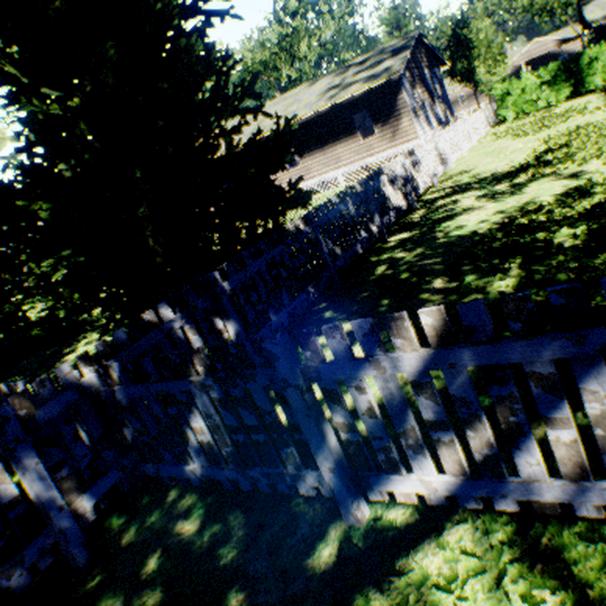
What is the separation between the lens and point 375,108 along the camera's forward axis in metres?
25.3

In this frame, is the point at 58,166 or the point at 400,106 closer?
the point at 58,166

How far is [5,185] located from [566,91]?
2417 centimetres

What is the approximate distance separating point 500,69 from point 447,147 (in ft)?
95.6

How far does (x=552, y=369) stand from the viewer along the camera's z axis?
2.28 meters

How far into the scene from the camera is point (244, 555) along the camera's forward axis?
361 cm

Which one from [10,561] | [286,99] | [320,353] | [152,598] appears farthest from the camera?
[286,99]

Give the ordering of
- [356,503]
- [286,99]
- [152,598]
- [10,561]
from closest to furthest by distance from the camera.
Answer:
[356,503], [152,598], [10,561], [286,99]

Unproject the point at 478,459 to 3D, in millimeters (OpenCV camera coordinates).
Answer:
(952, 826, 2740)

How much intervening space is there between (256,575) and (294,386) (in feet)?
4.15

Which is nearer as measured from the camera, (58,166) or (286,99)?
(58,166)

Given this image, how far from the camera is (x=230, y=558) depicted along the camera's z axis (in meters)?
3.64

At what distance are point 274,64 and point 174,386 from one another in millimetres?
63389

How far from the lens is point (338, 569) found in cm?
315

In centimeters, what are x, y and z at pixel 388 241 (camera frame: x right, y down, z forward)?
(185, -136, 1052)

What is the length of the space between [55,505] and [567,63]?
26.2 m

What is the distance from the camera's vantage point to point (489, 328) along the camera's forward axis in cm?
235

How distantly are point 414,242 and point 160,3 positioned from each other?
5.99m

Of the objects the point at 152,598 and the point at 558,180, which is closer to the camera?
the point at 152,598

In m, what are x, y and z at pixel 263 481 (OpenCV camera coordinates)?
(-0.28, 1.30, 3.89)

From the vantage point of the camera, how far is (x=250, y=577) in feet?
11.2

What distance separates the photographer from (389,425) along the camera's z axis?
4.27 metres

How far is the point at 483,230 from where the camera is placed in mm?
8397
